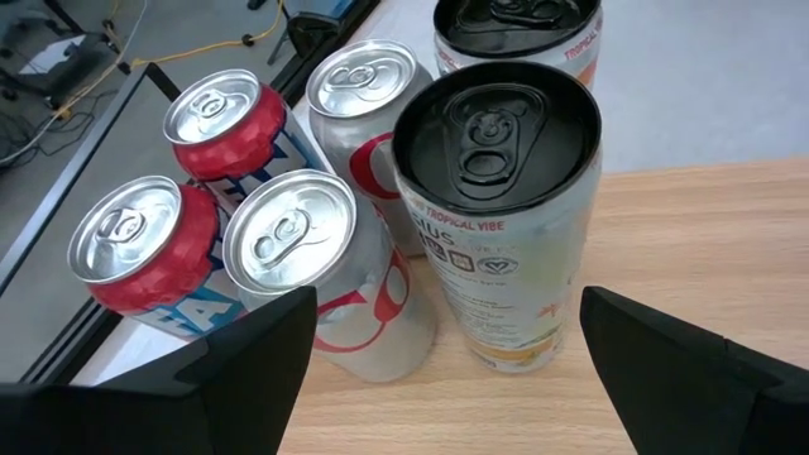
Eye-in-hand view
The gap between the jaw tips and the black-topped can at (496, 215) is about 3 centimeters.
